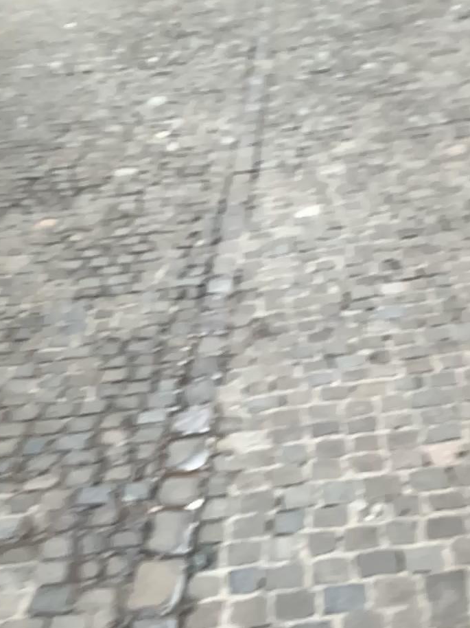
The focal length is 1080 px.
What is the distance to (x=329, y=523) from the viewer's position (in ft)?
8.53

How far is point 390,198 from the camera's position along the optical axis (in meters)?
4.56

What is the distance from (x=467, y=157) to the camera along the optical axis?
16.0 feet

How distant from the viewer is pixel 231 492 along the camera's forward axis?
9.18 ft

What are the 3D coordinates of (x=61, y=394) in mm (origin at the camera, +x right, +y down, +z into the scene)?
(-548, 255, 3463)

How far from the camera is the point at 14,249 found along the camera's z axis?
4698 millimetres

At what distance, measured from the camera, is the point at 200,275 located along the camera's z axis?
13.6ft

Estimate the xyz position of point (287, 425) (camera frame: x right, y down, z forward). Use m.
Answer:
(0.15, 0.31, 3.05)

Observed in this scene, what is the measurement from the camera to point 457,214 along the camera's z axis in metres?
4.28

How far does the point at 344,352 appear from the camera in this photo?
3387 millimetres

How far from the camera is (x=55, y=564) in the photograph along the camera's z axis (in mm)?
2642
